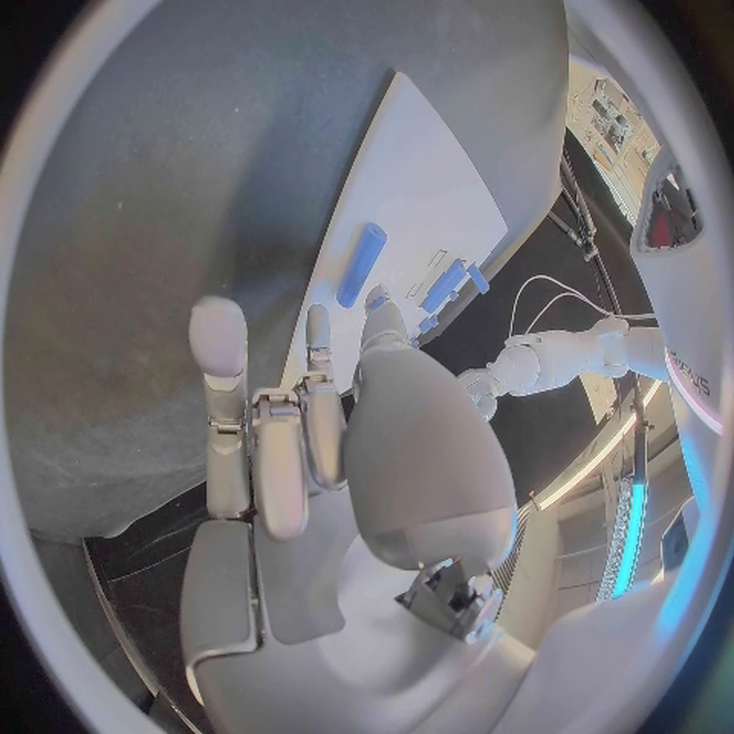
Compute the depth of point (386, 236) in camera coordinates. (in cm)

Depth: 11.0 cm.

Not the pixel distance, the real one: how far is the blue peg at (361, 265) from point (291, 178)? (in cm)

Estimated: 5.9 cm.

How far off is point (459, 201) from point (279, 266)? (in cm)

15.1 cm or so.

